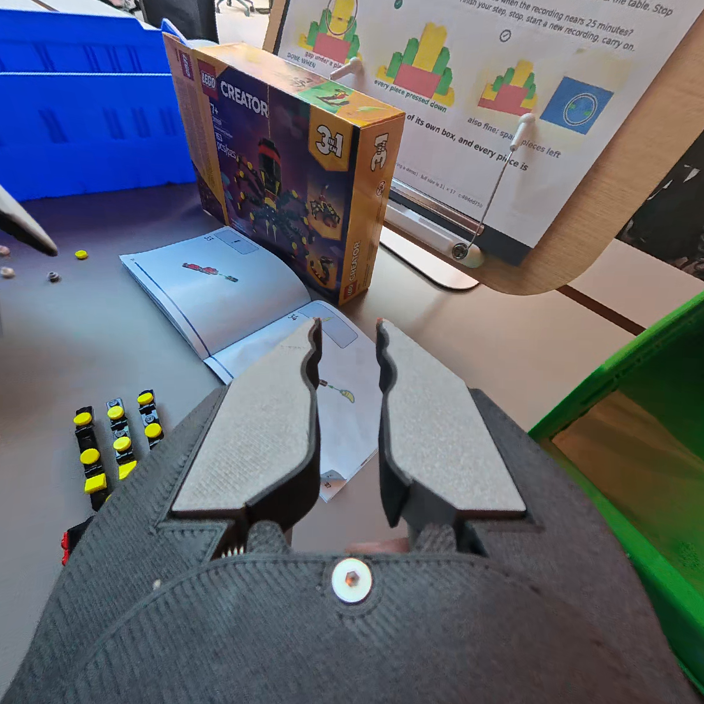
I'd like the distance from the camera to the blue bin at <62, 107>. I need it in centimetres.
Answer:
28.1 centimetres
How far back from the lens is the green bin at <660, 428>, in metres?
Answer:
0.255 metres
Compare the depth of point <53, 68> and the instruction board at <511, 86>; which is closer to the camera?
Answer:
The instruction board at <511, 86>
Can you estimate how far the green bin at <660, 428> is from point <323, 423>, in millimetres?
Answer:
259 millimetres
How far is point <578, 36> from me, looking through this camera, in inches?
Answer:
7.9 inches
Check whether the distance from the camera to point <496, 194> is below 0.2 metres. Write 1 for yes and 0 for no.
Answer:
0
